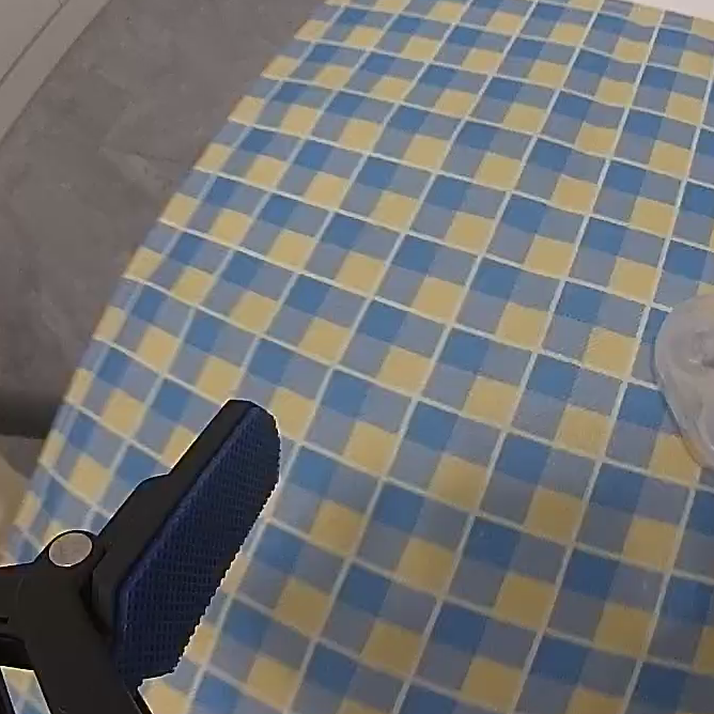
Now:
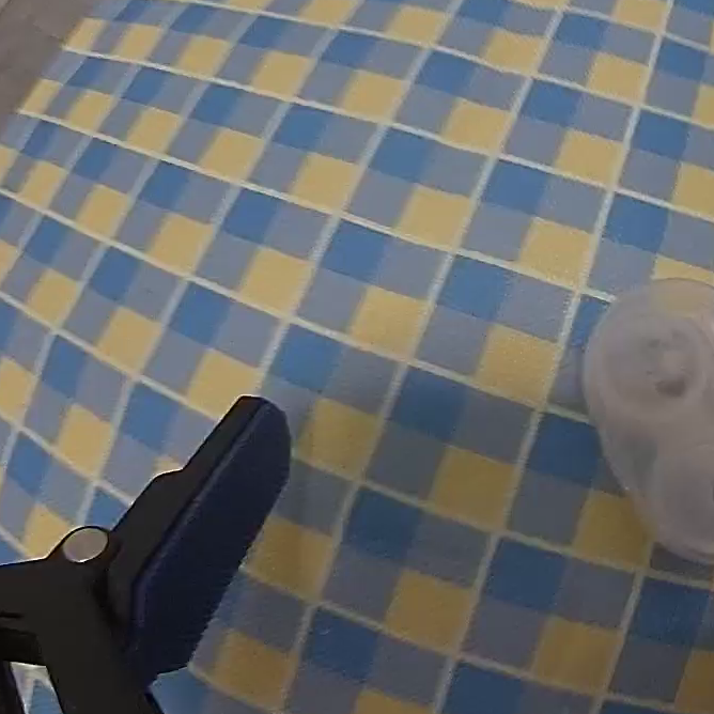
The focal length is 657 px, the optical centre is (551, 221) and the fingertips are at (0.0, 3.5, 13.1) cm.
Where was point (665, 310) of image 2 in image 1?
[706, 314]
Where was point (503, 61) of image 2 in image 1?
[590, 147]
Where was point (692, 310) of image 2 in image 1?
out of view
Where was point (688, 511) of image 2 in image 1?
out of view
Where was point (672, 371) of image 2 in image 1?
[711, 352]
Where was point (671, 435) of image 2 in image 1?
[712, 392]
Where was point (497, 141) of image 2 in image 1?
[588, 205]
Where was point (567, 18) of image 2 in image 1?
[633, 114]
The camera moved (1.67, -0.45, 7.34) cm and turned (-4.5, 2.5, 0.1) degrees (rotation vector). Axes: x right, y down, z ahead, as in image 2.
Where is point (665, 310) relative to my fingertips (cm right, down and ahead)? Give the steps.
In image 1: (706, 314)
Lens distortion: small
Without the rotation = (706, 314) rotated by (4.5, -2.5, -0.1) degrees = (675, 261)
Parallax in y = 261 - 310 = -49 px
Pixels from centre = 261 - 221 = 40 px
Depth = (focal length * move down - pixels from centre * move ahead) / parallax = (657 * (-0.45) - 40 * 7.34) / (-49) = (-295.65 - 293.6) / (-49) = -589.25 / (-49) = 12.0 cm
Right of the camera = (x - centre x) * depth / focal length = (665 - 551) * 12.0 / 657 = 2.1 cm
Down from the camera = (y - centre y) * depth / focal length = (310 - 221) * 12.0 / 657 = 1.6 cm
Offset = (right, down, depth) - fingertips = (2.1, 1.6, 12.0) - (0.0, 3.5, 13.1) = (2.1, -1.9, -1.1) cm
Between the fingers? no
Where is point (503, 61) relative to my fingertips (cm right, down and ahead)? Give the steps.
In image 1: (590, 147)
Lens distortion: small
Without the rotation = (590, 147) rotated by (4.5, -2.5, -0.1) degrees = (561, 94)
Parallax in x = 561 - 503 = 58 px
Pixels from centre = 561 - 551 = 10 px
Depth = (focal length * move right - pixels from centre * move ahead) / parallax = (657 * 1.67 - 10 * 7.34) / 58 = (1097.19 - 73.4) / 58 = 1023.79 / 58 = 17.7 cm
Right of the camera = (x - centre x) * depth / focal length = (503 - 551) * 17.7 / 657 = -1.3 cm
Down from the camera = (y - centre y) * depth / focal length = (61 - 221) * 17.7 / 657 = -4.3 cm
Offset = (right, down, depth) - fingertips = (-1.3, -4.3, 17.7) - (0.0, 3.5, 13.1) = (-1.3, -7.8, 4.6) cm
Between the fingers? no
